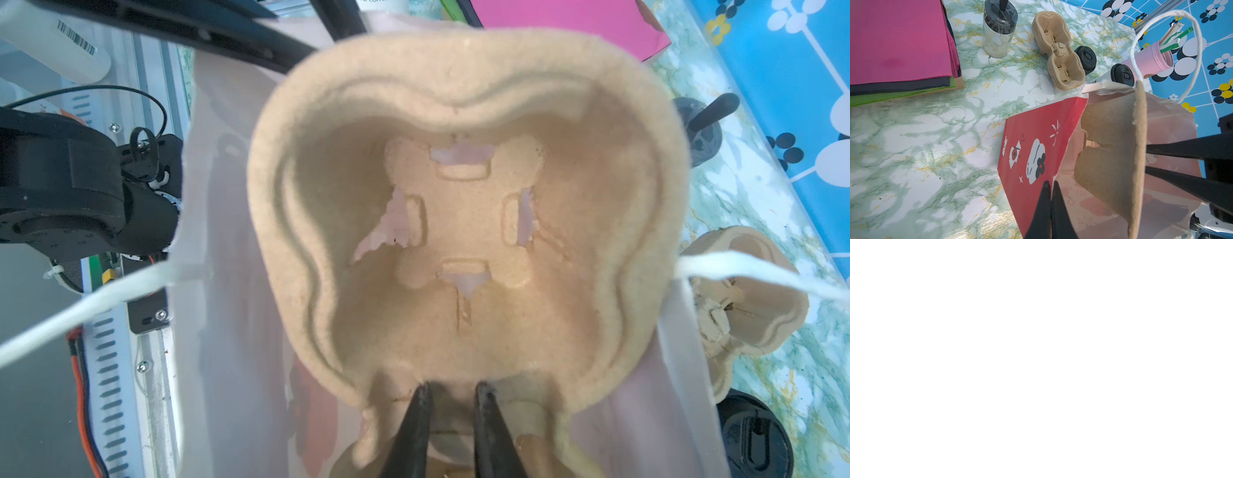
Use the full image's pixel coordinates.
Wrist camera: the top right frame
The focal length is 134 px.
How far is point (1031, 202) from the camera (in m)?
0.117
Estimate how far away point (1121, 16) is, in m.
0.699
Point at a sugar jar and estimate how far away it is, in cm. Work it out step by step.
Position in the image: (998, 31)
Opposite edges: (983, 27), (1015, 29)
Size in the image = √((1015 - 983)² + (29 - 27)²) = 32 px
True size ≈ 6.4 cm
Distance from the camera = focal length × true size / size in the image = 134 × 6.4 / 32 = 26.8 cm
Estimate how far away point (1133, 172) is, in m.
0.080
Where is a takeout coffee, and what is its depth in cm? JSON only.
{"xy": [1121, 75], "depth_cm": 38.5}
